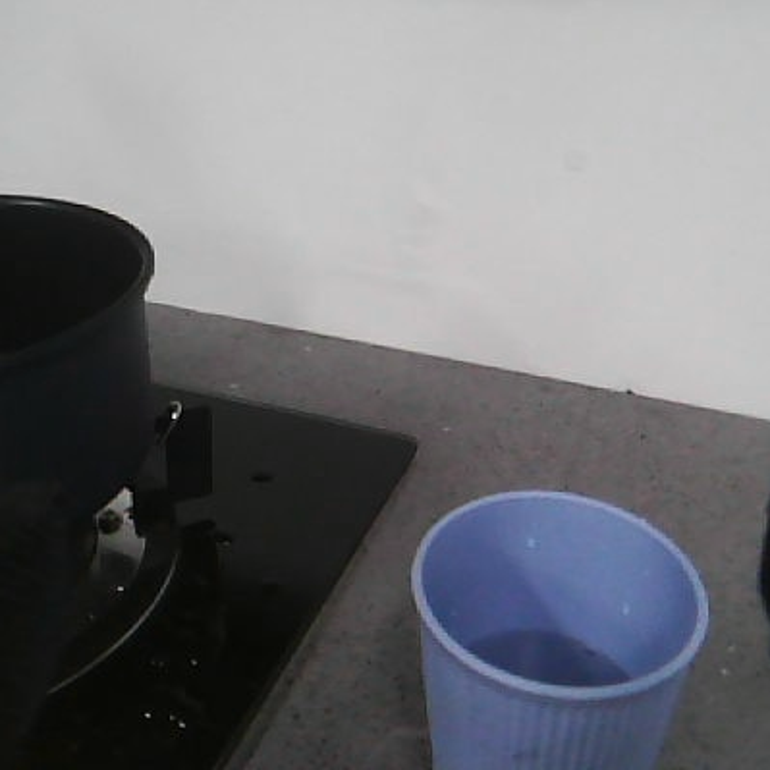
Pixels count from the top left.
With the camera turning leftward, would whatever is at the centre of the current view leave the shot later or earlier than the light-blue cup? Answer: later
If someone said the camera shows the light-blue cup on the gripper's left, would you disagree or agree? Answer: disagree
